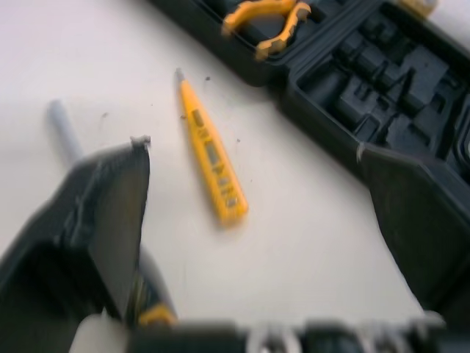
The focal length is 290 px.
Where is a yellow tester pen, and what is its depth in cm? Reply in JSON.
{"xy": [230, 204], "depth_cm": 16.6}
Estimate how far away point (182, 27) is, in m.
0.22
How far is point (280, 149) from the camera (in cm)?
20.1
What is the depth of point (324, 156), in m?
0.21
